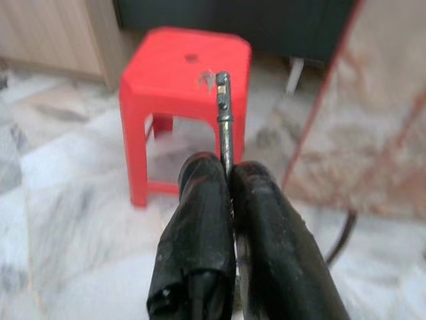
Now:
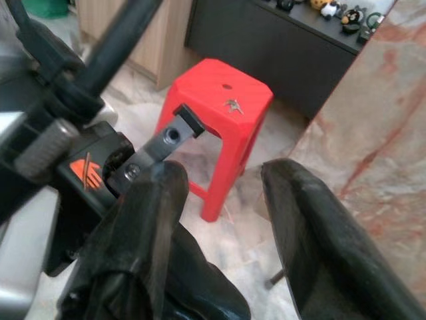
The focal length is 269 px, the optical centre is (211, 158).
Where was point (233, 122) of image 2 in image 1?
hidden
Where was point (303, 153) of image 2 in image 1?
[332, 111]
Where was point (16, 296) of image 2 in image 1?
moved
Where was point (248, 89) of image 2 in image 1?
[218, 50]
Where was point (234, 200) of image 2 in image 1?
hidden
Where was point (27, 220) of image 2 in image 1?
out of view
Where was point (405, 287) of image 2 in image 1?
on the gripper
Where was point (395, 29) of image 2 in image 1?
out of view
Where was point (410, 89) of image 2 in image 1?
out of view
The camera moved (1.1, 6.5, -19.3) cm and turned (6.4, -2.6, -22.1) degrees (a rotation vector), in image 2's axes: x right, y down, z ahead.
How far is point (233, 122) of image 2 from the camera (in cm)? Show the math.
In image 1: hidden, so can't triangulate
Depth ≈ 73.6 cm
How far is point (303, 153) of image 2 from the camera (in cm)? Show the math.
In image 1: (332, 111)
Lens distortion: small
Corrected for the turn = (332, 111) rotated by (-6.4, 2.6, 22.1) degrees = (350, 192)
Disparity in x = 350 - 303 = 47 px
Pixels from centre = 350 - 211 = 139 px
Depth = (focal length · move right - pixels from centre · move ahead) / disparity = (269 · 1.1 - 139 · (-19.3)) / 47 = (295.9 - (-2682.7)) / 47 = 2978.6 / 47 = 63.4 cm
